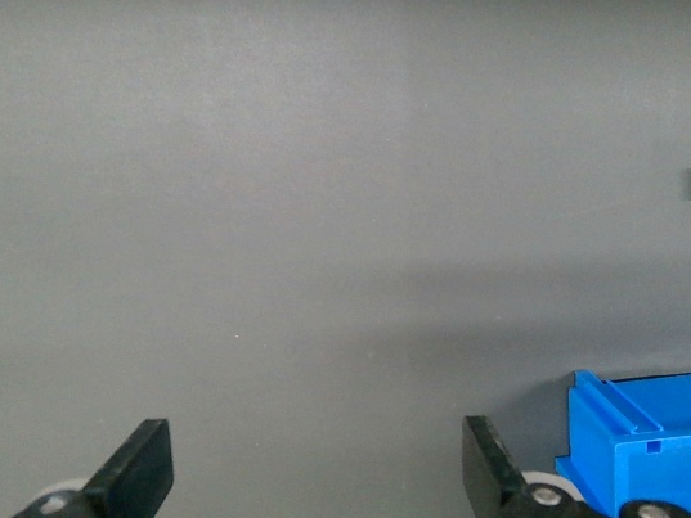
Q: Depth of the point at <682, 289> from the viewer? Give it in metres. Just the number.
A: 0.573
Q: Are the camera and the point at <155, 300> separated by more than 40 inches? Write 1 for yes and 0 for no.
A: 0
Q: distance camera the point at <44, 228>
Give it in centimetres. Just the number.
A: 57.0
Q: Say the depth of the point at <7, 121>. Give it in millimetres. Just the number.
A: 546
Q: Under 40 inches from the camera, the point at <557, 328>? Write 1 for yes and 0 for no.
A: 1
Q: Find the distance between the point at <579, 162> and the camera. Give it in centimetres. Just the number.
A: 54.5
